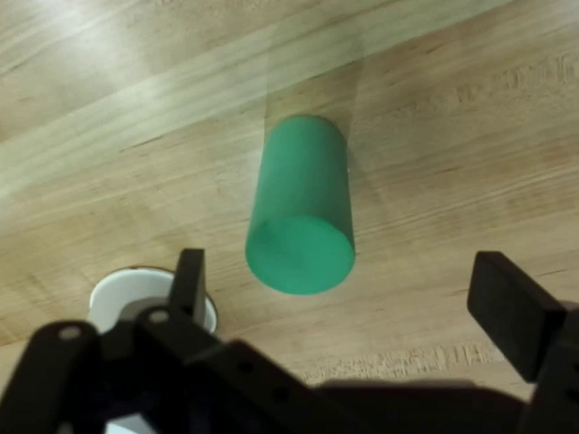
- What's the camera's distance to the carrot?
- I can't spot any carrot.
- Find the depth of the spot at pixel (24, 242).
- roughly 0.284 m
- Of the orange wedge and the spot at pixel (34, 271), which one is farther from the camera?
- I can't see the orange wedge here.
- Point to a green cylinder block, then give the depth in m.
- (299, 240), 0.161 m
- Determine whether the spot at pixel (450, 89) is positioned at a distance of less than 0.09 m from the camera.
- no
